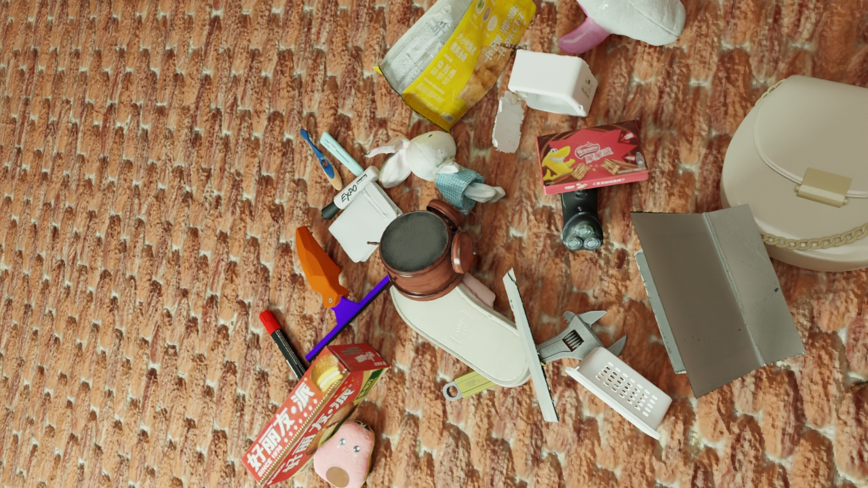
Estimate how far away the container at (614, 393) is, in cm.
77.5
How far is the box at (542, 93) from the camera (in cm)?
84.8
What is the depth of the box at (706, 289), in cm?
61.8
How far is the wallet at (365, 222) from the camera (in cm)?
98.6
